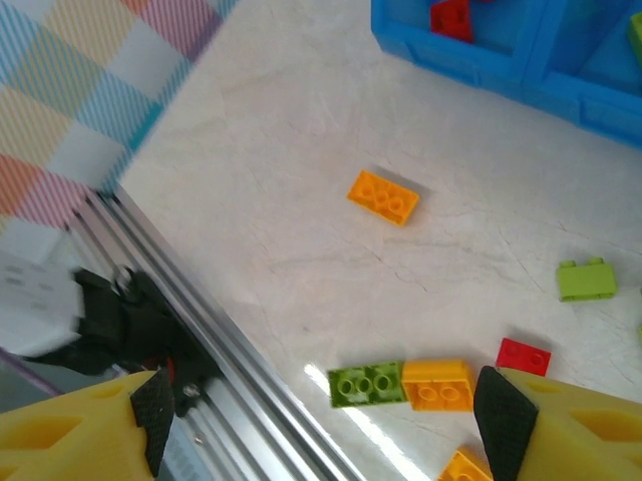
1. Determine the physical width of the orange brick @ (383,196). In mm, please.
About 32 millimeters across.
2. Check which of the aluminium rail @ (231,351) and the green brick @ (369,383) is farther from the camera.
The aluminium rail is deeper.
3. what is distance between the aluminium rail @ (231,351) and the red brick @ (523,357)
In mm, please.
About 280 millimeters.
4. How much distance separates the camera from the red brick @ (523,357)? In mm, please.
273 millimeters.
